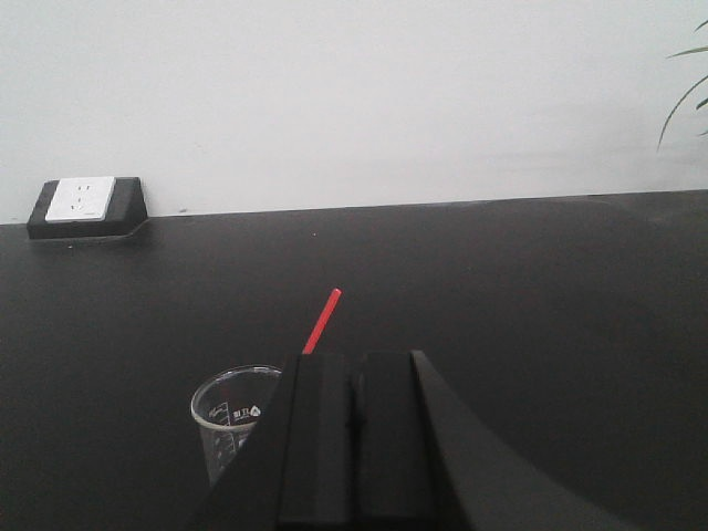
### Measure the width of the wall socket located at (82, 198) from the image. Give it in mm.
88

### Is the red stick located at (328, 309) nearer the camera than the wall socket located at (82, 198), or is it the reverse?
red stick

